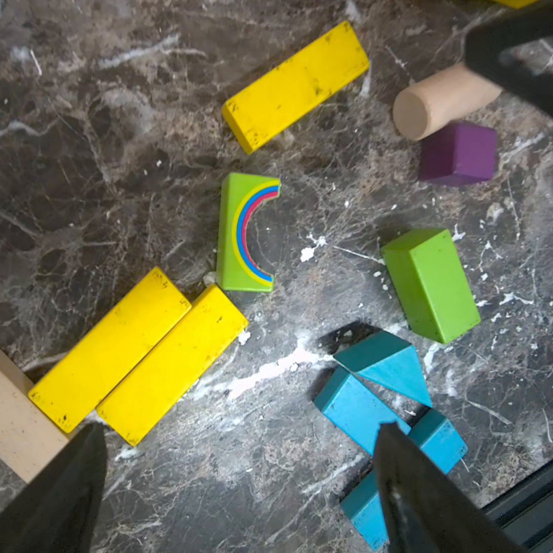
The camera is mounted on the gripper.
Prompt: Horizontally, relative to the yellow wooden bar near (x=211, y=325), is the beige wooden cylinder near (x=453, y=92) left or right in the picture? Format: JSON
Response: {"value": "right"}

Prompt: Where is the yellow wooden bar vertically in the frame compared to the beige wooden cylinder, up or down? Format: JSON
Response: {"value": "down"}

Prompt: Is the yellow wooden bar slimmer than 1 cm? Format: JSON
Response: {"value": false}

